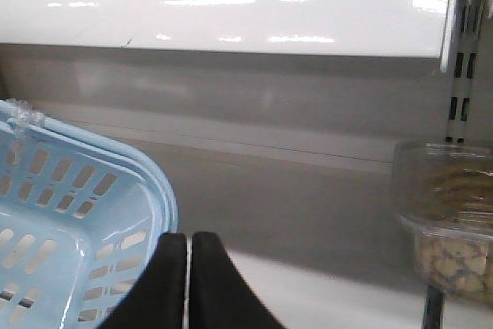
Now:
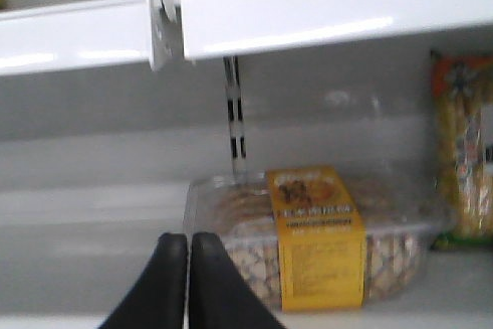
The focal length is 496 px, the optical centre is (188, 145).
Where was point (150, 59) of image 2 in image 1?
[442, 59]
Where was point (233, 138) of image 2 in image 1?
[454, 96]
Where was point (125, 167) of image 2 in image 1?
[317, 111]
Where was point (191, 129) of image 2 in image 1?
[403, 80]
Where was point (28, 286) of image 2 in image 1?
[213, 217]
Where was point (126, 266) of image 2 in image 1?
[309, 217]
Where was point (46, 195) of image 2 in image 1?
[232, 126]
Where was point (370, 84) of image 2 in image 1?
out of view
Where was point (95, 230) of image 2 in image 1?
[278, 170]
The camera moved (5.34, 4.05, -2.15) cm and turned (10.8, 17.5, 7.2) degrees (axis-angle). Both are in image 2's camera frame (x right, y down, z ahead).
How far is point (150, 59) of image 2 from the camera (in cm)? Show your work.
Same point in image 1: (442, 59)
Lens distortion: small
With the camera's turn undone = (442, 59) rotated by (-10.8, -17.5, -7.2) degrees = (264, 139)
Parallax in x = 264 - 150 = 114 px
Pixels from centre = 264 - 188 = 76 px
Depth = (focal length * move right - pixels from centre * move ahead) / parallax = (496 * 5.34 - 76 * (-2.15)) / 114 = (2648.64 - (-163.4)) / 114 = 2812.04 / 114 = 24.7 cm
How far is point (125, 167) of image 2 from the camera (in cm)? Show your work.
Same point in image 1: (317, 111)
Lens distortion: small
With the camera's turn undone = (317, 111) rotated by (-10.8, -17.5, -7.2) degrees = (164, 199)
Parallax in x = 164 - 125 = 39 px
Pixels from centre = 164 - 188 = -24 px
Depth = (focal length * move right - pixels from centre * move ahead) / parallax = (496 * 5.34 - (-24) * (-2.15)) / 39 = (2648.64 - 51.6) / 39 = 2597.04 / 39 = 66.6 cm
